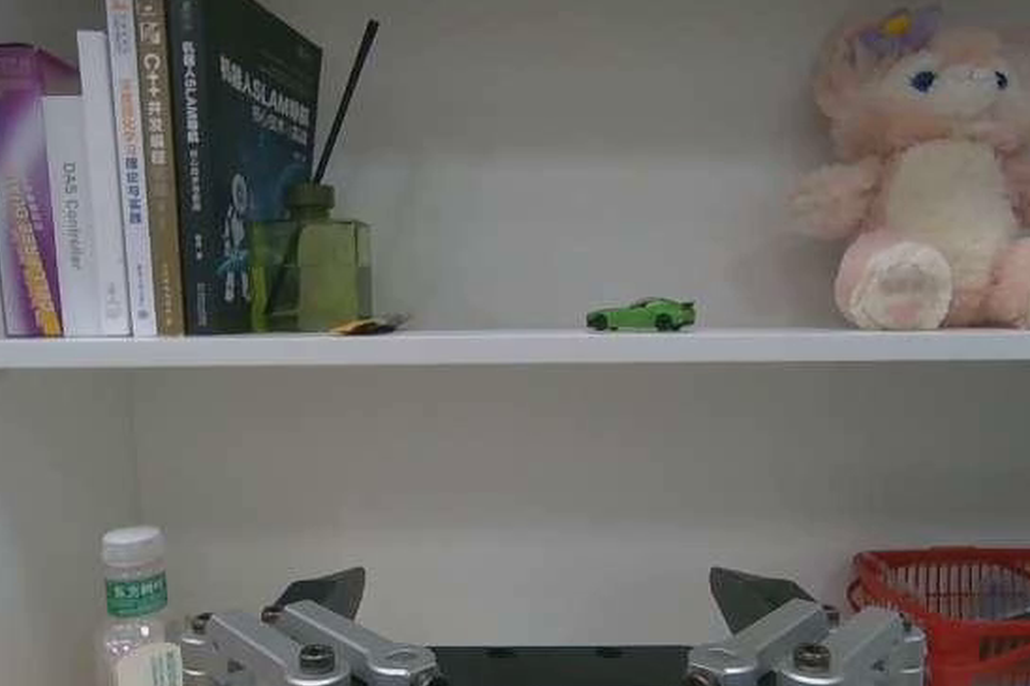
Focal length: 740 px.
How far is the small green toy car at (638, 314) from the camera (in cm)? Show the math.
Real span ≈ 7.9 cm
Endpoints: (589, 314), (694, 314)
Span in pixels = 694 - 589 = 105 px
Depth = focal length · real span / span in pixels = 740 · 7.9 / 105 = 55.7 cm
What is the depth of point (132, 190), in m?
0.518
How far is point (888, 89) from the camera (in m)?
0.609
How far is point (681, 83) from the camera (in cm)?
68.8
